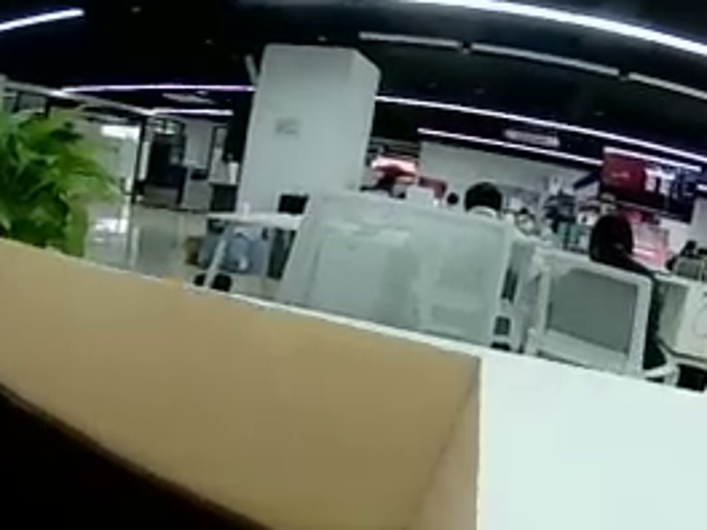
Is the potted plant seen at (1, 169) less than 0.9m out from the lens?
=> yes
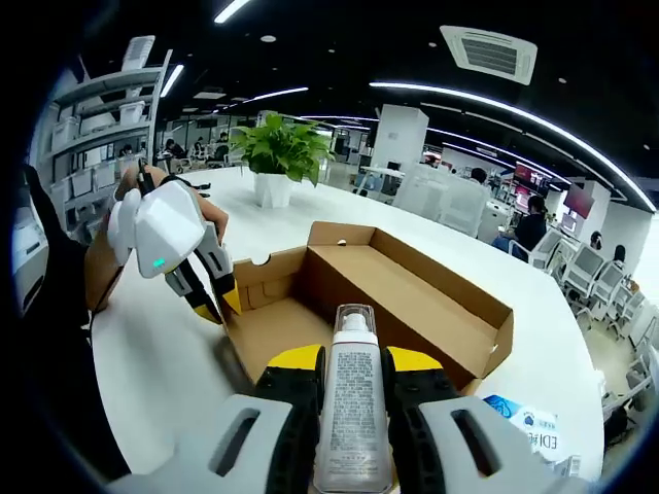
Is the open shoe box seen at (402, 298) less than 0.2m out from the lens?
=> no
